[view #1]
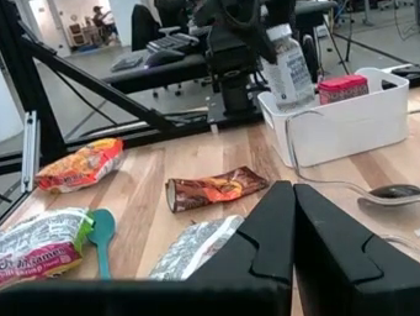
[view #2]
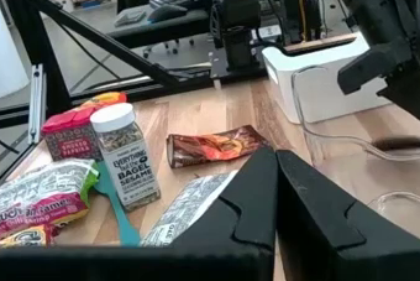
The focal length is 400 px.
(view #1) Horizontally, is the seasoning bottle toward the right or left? Right
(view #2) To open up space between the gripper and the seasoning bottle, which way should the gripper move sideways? Right
